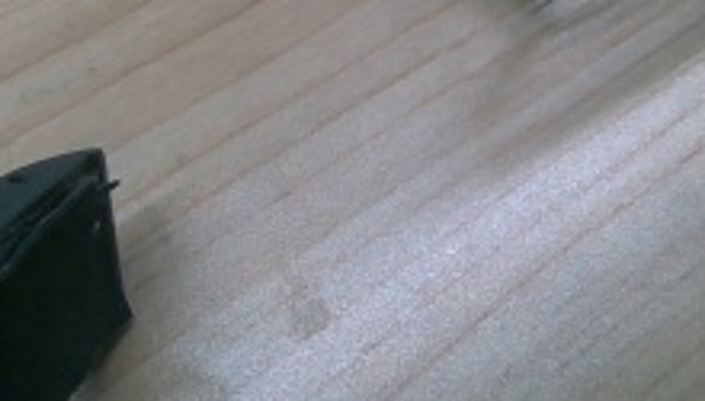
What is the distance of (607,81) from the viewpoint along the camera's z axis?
4.39 inches

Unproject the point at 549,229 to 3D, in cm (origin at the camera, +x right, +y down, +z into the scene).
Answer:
(2.9, 0.4, 10.3)

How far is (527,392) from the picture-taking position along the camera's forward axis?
0.10m

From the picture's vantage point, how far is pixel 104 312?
0.09 metres

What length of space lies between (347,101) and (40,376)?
0.06 meters

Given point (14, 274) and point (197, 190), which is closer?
point (14, 274)

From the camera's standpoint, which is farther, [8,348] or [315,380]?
[315,380]

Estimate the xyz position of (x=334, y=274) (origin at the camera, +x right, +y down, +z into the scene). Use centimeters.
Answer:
(-0.2, 1.0, 10.2)

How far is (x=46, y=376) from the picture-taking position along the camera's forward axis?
0.242 ft

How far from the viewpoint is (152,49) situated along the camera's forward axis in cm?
11.6

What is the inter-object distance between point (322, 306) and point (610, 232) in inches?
1.72

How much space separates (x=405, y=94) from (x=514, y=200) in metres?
0.02

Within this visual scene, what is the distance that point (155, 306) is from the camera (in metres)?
0.10

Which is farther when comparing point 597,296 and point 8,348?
point 597,296

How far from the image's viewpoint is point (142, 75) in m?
0.11

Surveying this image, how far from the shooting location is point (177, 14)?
0.12 metres

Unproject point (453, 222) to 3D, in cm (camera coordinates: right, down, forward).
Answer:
(1.5, 0.3, 10.4)

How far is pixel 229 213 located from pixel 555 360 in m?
0.05

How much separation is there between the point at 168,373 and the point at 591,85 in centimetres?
7.8

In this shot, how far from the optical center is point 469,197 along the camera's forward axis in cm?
10.5

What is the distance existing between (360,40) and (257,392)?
5.8cm
